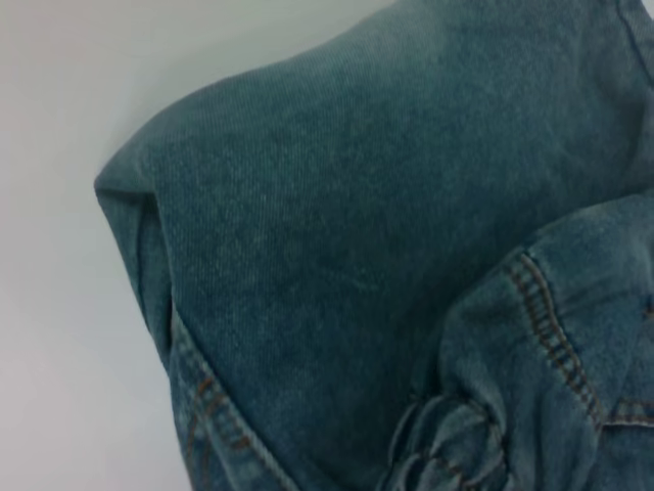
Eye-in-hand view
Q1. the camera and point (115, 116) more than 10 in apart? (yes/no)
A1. no

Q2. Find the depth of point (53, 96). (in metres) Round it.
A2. Along the camera's viewing axis, point (53, 96) is 0.21 m out.

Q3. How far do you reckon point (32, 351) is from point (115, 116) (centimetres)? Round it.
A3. A straight line from point (32, 351) to point (115, 116) would be 8 cm long.

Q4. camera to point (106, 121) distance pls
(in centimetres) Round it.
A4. Point (106, 121) has a depth from the camera of 22 cm.

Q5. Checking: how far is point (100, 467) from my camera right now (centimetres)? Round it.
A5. The camera is separated from point (100, 467) by 20 cm.

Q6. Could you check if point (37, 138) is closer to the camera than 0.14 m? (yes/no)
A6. no

